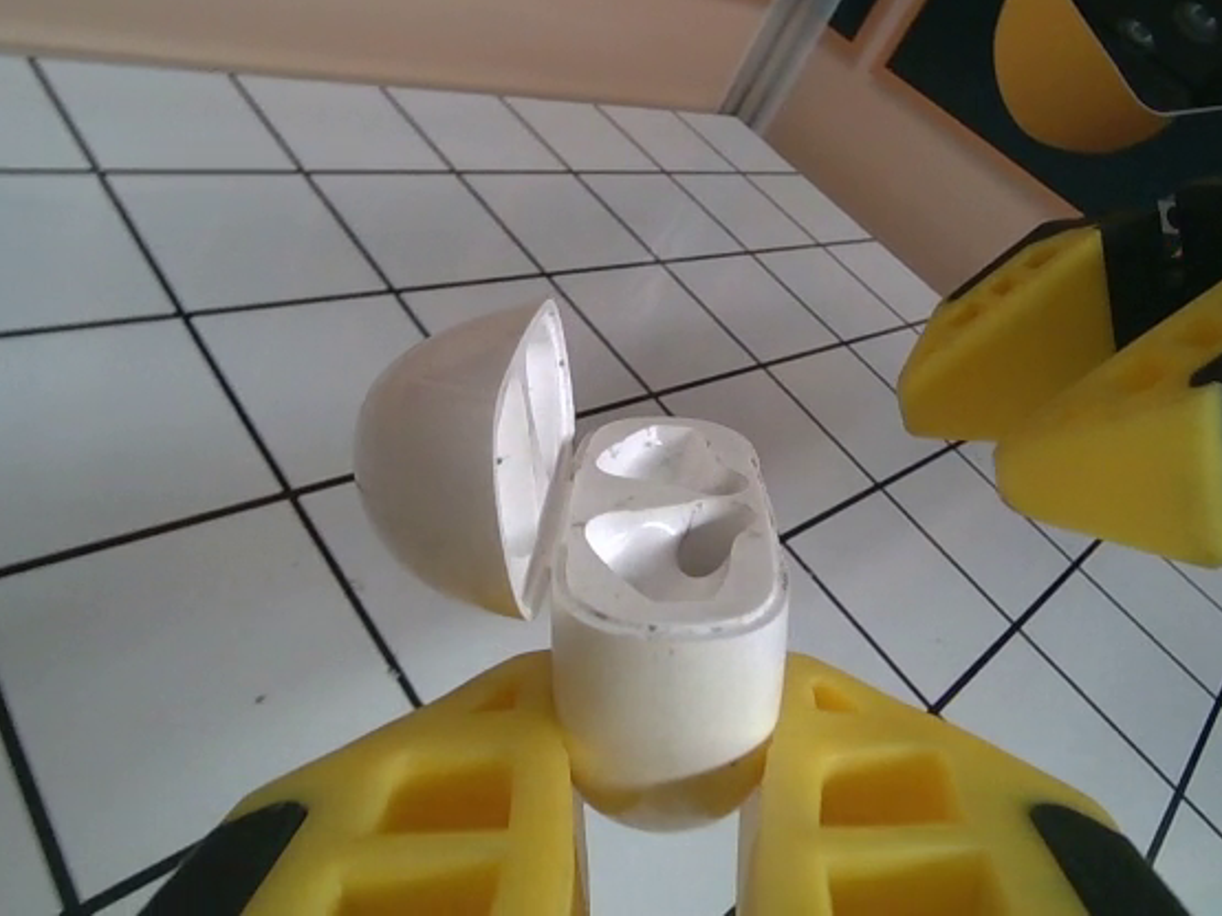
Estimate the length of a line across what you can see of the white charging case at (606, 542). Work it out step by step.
Real size ≈ 4.7 cm
Edges: (439, 334), (765, 741)
Size in the image = √((765 − 439)² + (741 − 334)²) = 521 px
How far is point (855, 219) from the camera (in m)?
0.86
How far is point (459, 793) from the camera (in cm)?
7.0
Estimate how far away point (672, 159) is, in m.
0.71
